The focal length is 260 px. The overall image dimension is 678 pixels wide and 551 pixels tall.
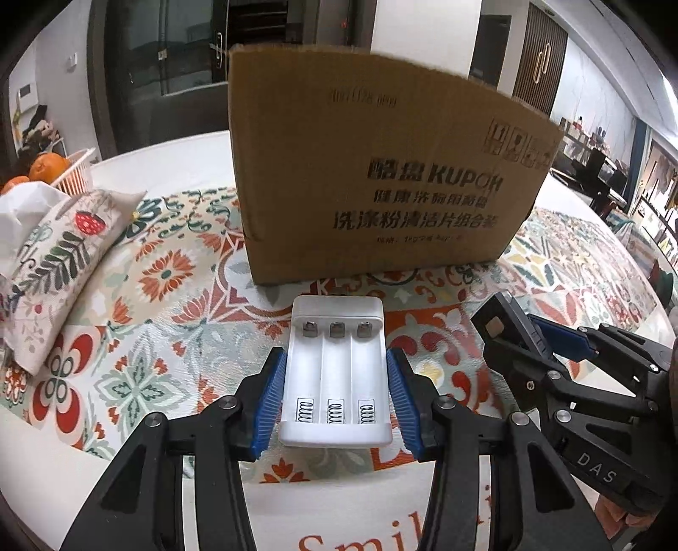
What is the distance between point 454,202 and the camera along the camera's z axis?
0.498 feet

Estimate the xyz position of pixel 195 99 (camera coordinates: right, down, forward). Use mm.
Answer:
(-338, -455, 438)

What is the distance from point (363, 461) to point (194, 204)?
0.934 feet

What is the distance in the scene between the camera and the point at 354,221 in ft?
0.491

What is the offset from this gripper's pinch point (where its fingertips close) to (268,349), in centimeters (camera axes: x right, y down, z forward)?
(-4.0, 0.2, 1.9)

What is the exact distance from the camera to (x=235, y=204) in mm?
249

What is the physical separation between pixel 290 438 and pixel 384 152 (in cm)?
13.9

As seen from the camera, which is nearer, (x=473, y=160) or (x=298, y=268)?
(x=473, y=160)

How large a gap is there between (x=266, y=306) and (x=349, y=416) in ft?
0.316

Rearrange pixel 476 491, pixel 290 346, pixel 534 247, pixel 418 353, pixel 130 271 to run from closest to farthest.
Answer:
pixel 476 491, pixel 290 346, pixel 418 353, pixel 130 271, pixel 534 247

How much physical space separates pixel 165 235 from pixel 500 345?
0.283m

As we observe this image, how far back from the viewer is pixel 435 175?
13.3 cm

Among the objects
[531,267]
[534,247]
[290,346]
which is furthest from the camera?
[534,247]

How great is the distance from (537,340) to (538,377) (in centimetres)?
3.2

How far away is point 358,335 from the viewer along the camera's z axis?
0.421ft

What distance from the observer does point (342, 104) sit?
9.3cm

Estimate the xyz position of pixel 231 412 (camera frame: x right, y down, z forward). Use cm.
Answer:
(-3.4, 4.0, 7.2)

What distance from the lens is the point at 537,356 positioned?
0.098 meters

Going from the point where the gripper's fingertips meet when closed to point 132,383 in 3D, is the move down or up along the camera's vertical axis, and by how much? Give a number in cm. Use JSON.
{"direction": "down", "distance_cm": 2.5}

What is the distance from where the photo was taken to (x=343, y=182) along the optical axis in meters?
0.126

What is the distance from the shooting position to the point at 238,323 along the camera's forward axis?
159mm

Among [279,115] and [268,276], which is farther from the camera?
[268,276]

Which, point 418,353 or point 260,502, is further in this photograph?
point 418,353

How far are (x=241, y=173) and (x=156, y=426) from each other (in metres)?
0.112

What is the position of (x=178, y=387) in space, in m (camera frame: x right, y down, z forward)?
(-0.093, 0.058, 0.125)

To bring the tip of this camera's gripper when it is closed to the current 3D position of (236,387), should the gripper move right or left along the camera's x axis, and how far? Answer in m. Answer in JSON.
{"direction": "left", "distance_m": 0.056}

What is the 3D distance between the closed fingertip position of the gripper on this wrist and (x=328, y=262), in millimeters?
68
